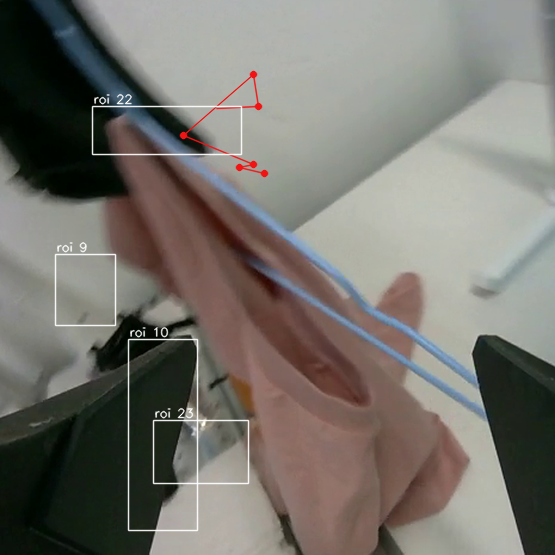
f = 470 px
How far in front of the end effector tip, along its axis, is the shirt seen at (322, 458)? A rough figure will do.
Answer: 33 millimeters
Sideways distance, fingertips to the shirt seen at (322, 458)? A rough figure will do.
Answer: left 9 millimeters
